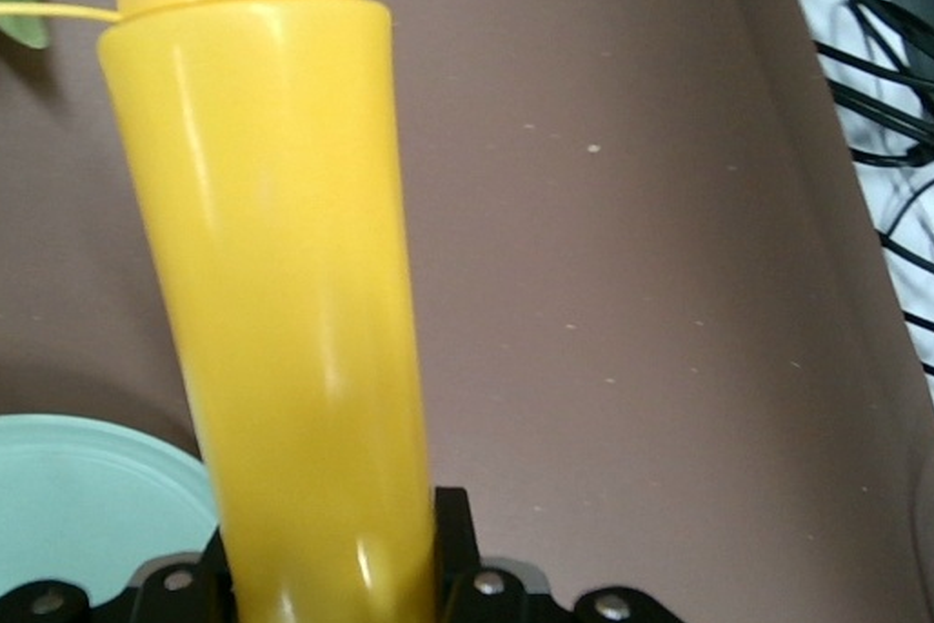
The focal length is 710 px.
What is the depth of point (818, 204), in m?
0.39
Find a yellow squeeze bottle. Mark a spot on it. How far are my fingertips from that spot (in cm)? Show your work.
Where the fingertips would meet: at (356, 527), depth ≈ 16.4 cm
Yellow squeeze bottle: at (246, 51), depth ≈ 8.2 cm
Ahead = object depth - fingertip depth = 8.2 - 16.4 = -8.2 cm
Right of the fingertips ≈ -0.8 cm
Down from the fingertips ≈ -8.6 cm
Straight-line distance = sqrt(ahead^2 + right^2 + down^2) = sqrt((-8.2)^2 + (-0.8)^2 + (-8.6)^2) = 11.9 cm
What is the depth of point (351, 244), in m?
0.09
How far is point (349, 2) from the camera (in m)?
0.09
